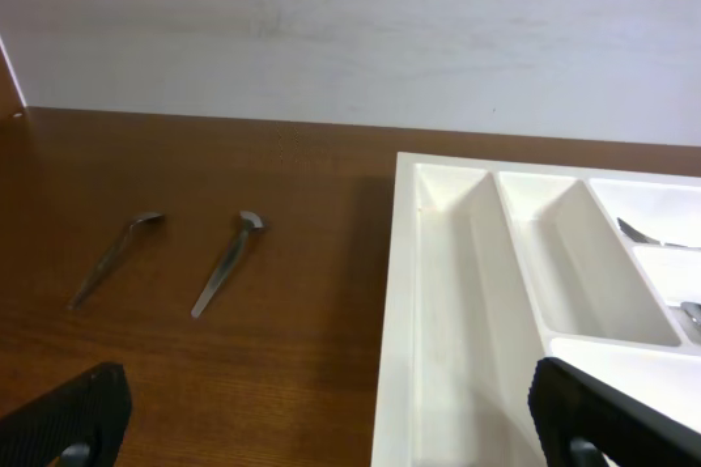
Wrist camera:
How far forward along the gripper's pointing direction does the silver utensil near (251, 223) sit relative to the gripper's fingertips? 303 millimeters.
How far do the fingertips need to slide left or right to match up with the silver utensil near (251, 223)? Left: 80 millimeters.
